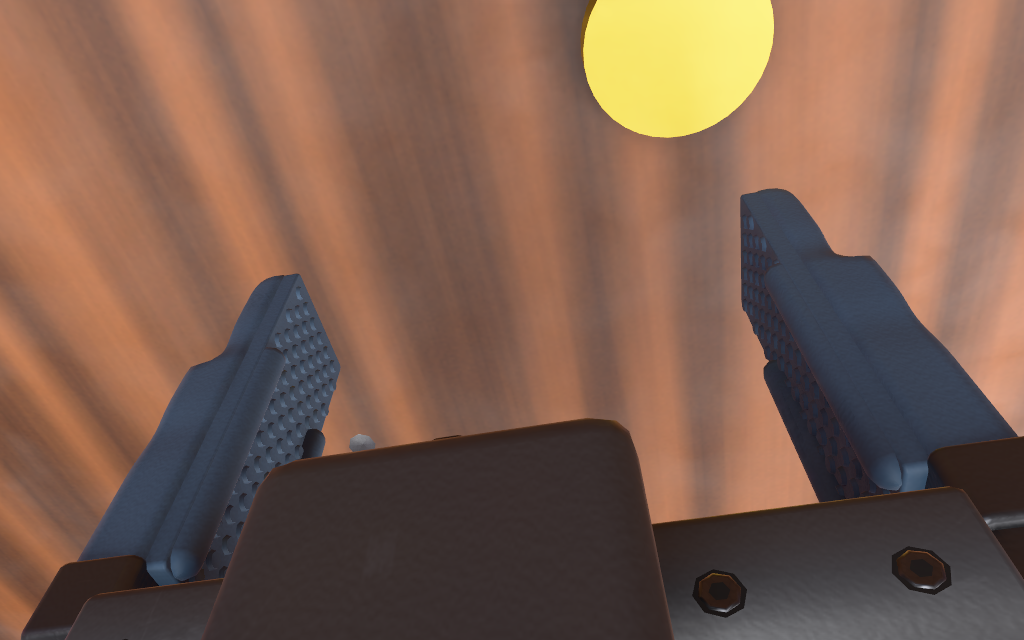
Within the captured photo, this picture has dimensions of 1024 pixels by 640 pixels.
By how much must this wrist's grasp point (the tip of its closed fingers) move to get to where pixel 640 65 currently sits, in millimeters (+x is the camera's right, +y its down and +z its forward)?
(31, -59, 24)

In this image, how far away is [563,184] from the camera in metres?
0.213

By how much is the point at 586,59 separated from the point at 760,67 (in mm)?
45

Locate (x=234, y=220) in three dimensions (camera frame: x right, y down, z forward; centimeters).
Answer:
(-8.7, -3.1, 22.1)

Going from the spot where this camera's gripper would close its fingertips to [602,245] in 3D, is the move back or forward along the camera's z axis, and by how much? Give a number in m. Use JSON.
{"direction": "forward", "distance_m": 0.067}

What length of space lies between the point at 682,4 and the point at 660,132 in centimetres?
3.3

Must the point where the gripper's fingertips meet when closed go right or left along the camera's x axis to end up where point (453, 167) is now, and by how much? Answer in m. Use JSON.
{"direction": "left", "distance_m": 0.020}

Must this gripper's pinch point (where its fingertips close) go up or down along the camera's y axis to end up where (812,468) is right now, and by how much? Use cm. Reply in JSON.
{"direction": "down", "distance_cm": 3.2}

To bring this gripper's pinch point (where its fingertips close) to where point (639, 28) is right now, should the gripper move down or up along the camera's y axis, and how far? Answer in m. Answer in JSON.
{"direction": "up", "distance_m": 0.066}

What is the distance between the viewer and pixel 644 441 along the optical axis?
277 mm

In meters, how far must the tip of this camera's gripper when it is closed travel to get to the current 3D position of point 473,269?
0.075

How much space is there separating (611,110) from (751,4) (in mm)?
42

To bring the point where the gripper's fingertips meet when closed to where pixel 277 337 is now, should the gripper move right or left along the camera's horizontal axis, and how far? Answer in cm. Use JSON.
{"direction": "left", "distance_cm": 4.9}

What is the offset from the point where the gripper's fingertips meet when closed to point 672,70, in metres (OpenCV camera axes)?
(0.039, -0.058, 0.025)

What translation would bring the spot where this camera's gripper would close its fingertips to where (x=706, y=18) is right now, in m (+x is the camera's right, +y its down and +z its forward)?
(0.046, -0.068, 0.018)

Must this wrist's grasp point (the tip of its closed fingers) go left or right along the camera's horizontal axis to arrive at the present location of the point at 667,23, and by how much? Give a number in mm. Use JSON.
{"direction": "right", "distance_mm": 36}

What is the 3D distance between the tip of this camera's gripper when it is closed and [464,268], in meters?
0.075

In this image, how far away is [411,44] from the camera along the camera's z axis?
189 millimetres

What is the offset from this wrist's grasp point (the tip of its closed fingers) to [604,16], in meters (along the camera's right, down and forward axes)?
(0.020, -0.068, 0.018)

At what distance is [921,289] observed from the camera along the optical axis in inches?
9.24
